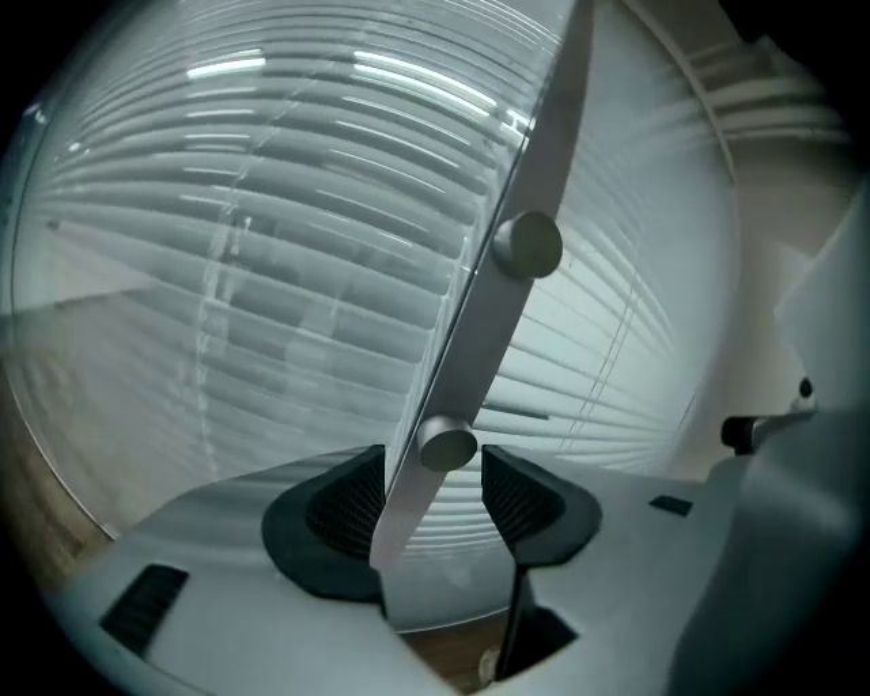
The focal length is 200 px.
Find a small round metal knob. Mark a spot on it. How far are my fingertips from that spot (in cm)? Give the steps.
Where the fingertips would meet: pixel (450, 441), depth ~ 11.0 cm
Small round metal knob: pixel (445, 441), depth ~ 9.2 cm
Ahead = object depth - fingertip depth = 9.2 - 11.0 = -1.8 cm
Right of the fingertips ~ -0.4 cm
Down from the fingertips ~ -0.9 cm
Straight-line distance = sqrt(ahead**2 + right**2 + down**2) = sqrt((-1.8)**2 + (-0.4)**2 + (-0.9)**2) = 2.1 cm
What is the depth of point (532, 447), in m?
0.195
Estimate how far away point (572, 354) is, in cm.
17.4
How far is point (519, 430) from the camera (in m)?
0.182
